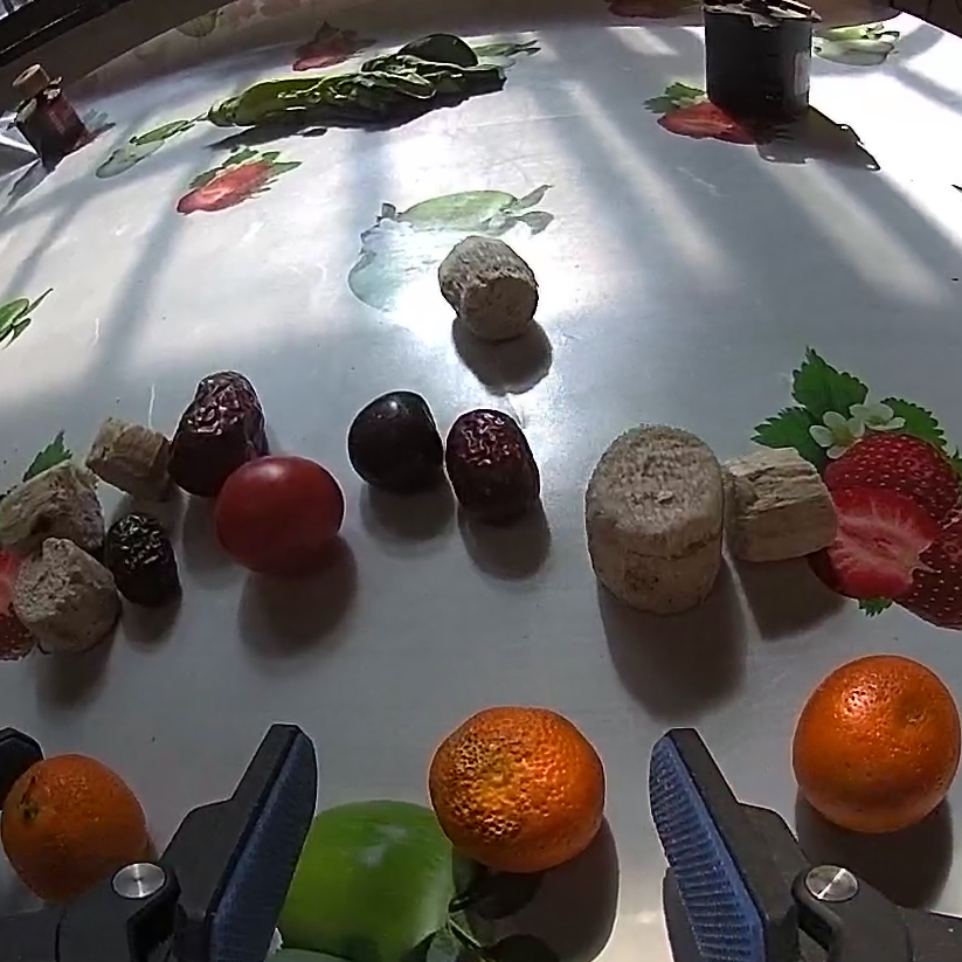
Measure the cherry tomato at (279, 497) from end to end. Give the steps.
Real span ≈ 2.8 cm
Opposite edges: (279, 456), (279, 573)
Apparent span = 573 − 456 = 117 px
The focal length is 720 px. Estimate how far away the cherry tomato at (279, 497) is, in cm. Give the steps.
Distance = focal length × real span / apparent span = 720 × 2.8 / 117 = 17.2 cm
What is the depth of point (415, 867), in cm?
13.4
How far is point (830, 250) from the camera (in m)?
0.22
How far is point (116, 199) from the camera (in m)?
0.38
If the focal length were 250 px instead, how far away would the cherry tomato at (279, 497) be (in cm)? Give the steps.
Distance = focal length × real span / apparent span = 250 × 2.8 / 117 = 6.0 cm
